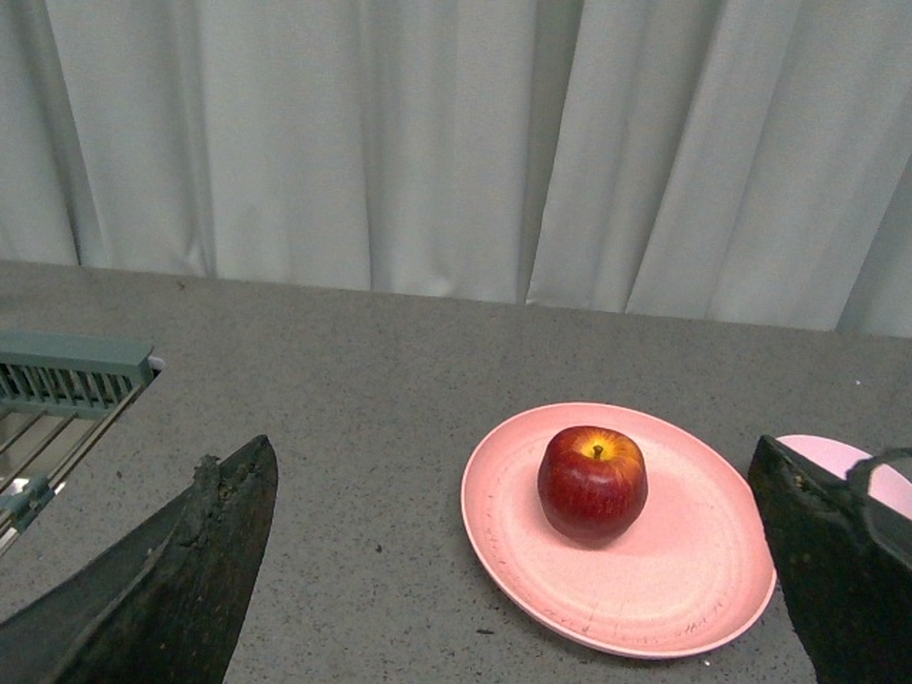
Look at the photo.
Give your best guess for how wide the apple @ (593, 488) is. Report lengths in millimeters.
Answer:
75 millimeters wide.
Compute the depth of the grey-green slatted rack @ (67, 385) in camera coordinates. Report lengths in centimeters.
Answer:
The camera is 62.4 centimeters from the grey-green slatted rack @ (67, 385).
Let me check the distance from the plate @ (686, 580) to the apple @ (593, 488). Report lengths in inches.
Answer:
Looks like 4.0 inches.
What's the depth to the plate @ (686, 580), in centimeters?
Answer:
Depth: 39.6 centimeters.
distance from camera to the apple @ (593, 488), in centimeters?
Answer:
37.6 centimeters from the camera.
